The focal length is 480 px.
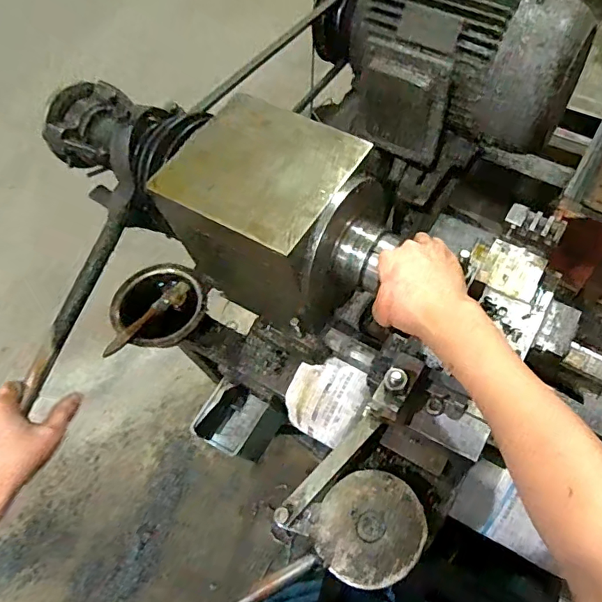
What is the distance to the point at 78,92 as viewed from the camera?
26.16 inches

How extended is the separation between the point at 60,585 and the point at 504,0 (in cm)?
157.9

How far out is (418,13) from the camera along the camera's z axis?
619mm

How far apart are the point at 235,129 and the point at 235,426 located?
425mm

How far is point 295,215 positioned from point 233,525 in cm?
108.3

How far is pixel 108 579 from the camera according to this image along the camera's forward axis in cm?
128.4

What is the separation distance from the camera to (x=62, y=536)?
1.38 meters

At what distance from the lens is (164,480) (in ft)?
4.58

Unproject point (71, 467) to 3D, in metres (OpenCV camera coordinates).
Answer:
(-0.649, 0.488, 1.479)

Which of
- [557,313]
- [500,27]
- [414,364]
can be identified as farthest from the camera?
[500,27]

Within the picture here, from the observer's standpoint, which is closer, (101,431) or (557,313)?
(557,313)

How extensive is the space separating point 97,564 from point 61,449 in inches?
14.36

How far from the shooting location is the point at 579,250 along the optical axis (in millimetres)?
660

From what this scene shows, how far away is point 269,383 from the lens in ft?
2.34

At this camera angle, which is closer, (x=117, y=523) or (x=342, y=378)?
(x=342, y=378)

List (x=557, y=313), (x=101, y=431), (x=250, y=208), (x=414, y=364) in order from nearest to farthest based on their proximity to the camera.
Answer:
1. (x=414, y=364)
2. (x=250, y=208)
3. (x=557, y=313)
4. (x=101, y=431)

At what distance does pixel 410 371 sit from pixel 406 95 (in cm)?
39.9

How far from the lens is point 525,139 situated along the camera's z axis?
627 millimetres

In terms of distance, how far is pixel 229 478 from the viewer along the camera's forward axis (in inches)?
53.06

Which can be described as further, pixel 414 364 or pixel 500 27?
pixel 500 27

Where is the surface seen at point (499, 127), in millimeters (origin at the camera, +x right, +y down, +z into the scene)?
(271, -234, 629)

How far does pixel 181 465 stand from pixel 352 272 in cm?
111.3

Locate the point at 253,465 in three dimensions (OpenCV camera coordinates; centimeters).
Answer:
(-12.5, 46.0, 133.8)
